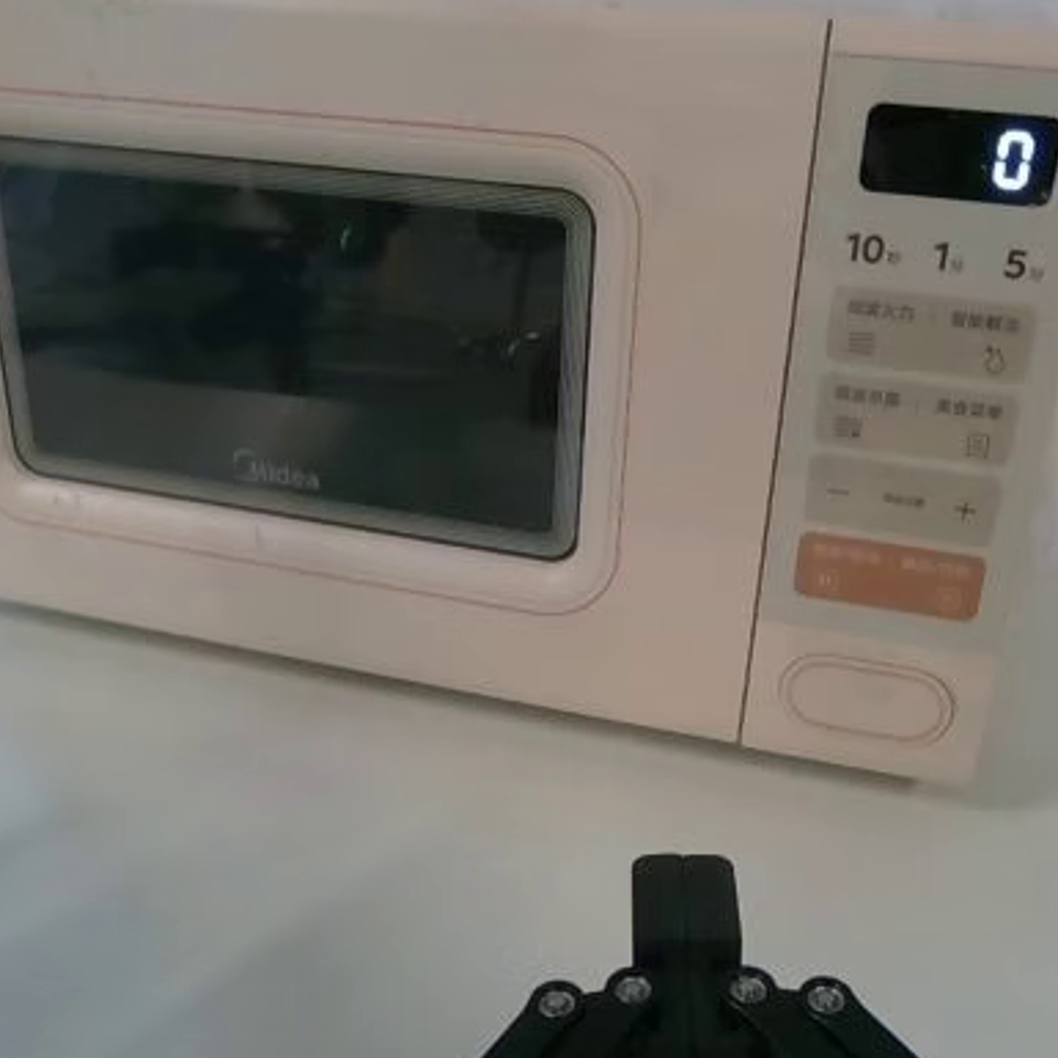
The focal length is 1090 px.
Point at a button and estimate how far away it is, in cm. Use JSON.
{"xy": [883, 702], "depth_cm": 36.8}
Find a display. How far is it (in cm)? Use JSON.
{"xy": [919, 152], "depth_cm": 30.3}
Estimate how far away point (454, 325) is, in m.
0.36
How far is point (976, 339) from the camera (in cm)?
31.8
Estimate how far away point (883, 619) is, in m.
0.36
